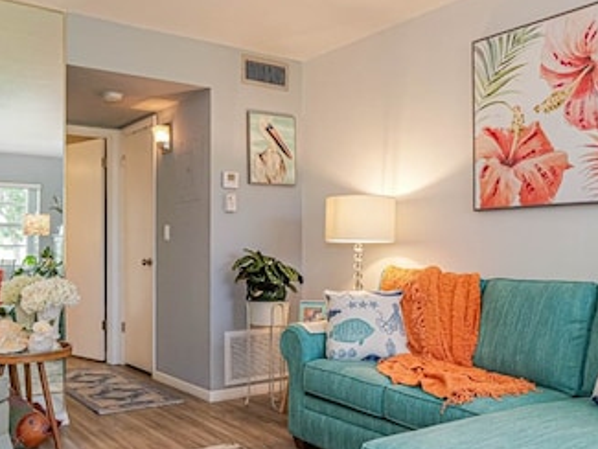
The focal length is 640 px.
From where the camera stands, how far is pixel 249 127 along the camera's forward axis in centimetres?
444

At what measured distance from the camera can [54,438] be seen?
3.09 meters

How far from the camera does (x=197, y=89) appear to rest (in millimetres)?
4318

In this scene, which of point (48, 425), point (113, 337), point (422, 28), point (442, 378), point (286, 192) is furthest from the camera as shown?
point (113, 337)

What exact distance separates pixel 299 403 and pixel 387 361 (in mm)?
518

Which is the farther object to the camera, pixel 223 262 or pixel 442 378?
pixel 223 262

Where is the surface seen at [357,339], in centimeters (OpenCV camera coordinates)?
(28, 57, 310)

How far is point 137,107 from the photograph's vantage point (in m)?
4.82

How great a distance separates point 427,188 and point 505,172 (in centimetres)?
53

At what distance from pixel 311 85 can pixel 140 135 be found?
1.51m

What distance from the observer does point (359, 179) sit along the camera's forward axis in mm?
4204

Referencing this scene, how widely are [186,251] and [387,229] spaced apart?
155 centimetres

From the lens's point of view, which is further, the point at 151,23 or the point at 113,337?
the point at 113,337

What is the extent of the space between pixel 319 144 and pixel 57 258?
6.34 ft

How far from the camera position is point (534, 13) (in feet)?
10.7

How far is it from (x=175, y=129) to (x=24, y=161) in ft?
4.38

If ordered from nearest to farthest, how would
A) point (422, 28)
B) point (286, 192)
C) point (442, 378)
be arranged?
1. point (442, 378)
2. point (422, 28)
3. point (286, 192)

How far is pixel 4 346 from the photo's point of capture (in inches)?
120

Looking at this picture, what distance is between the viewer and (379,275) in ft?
13.3

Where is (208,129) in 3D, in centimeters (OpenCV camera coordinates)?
(-61, -63, 431)

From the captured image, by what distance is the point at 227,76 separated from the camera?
171 inches

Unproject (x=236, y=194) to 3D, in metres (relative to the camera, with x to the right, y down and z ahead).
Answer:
(-0.43, -0.20, 4.37)

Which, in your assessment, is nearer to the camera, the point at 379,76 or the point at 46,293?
the point at 46,293
